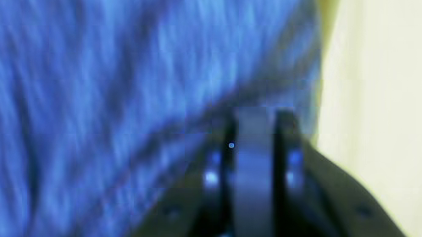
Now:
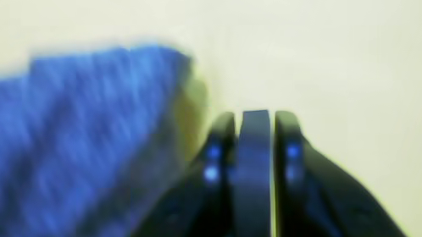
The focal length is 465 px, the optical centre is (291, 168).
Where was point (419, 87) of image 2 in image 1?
out of view
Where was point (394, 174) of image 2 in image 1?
out of view
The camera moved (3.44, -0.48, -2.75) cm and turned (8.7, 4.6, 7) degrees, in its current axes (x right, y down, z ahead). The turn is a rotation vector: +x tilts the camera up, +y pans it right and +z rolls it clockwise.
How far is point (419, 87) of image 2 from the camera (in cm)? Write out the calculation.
Same point in image 1: out of view, so can't triangulate
Depth by eye ≈ 20.2 cm
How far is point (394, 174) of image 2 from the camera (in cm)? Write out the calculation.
Same point in image 1: out of view, so can't triangulate
Depth by eye ≈ 19.5 cm
